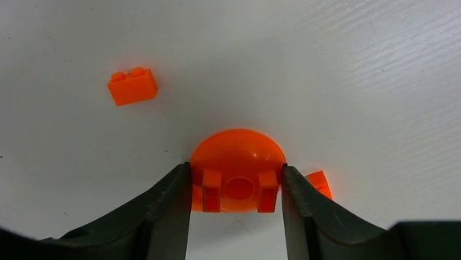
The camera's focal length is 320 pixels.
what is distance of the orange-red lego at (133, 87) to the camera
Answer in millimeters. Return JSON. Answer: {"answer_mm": 122}
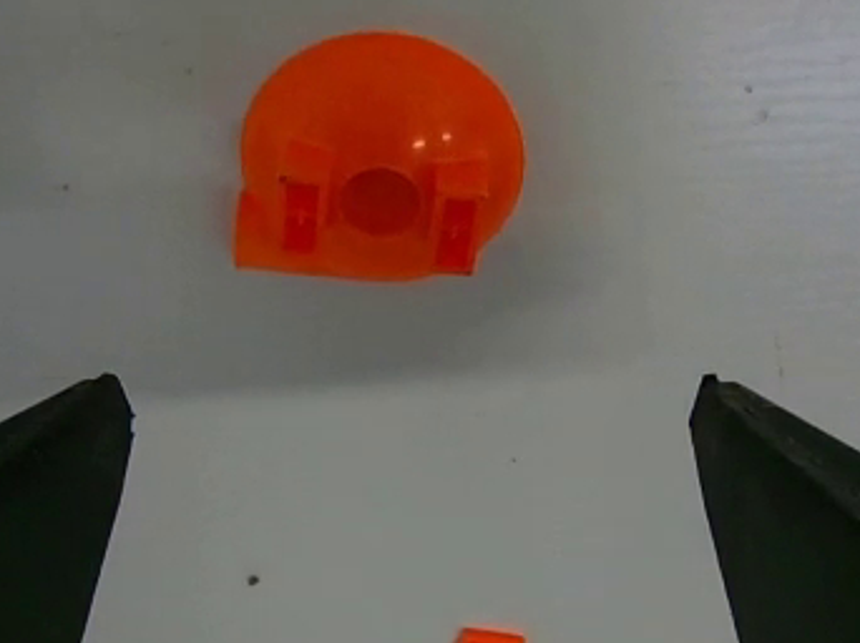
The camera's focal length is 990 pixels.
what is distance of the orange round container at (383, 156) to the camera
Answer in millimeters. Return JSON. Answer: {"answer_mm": 150}
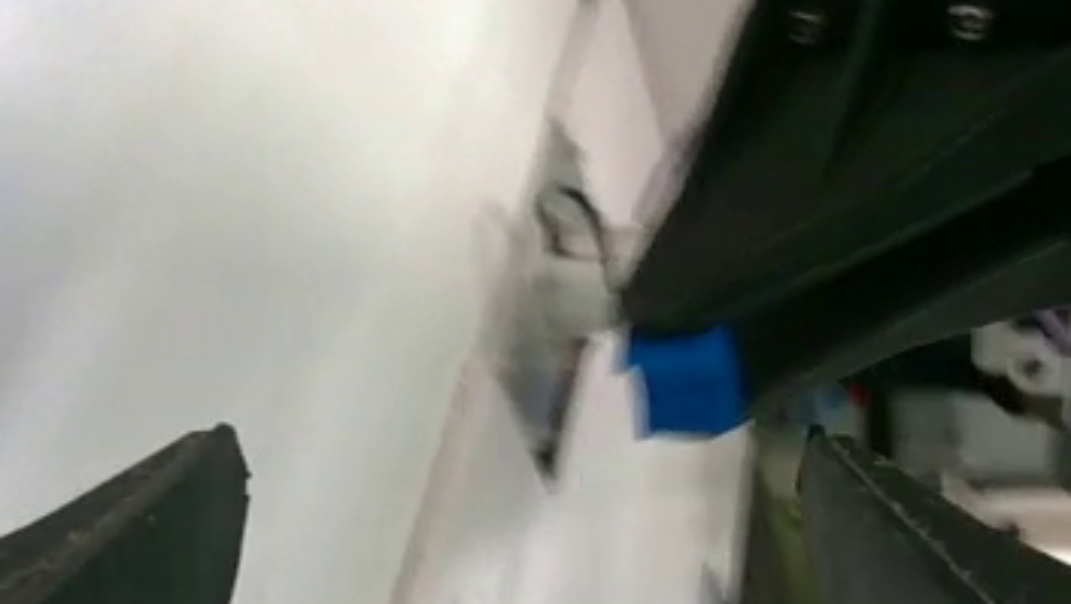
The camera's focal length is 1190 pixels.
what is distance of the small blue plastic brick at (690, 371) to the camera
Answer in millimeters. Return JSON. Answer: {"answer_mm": 186}
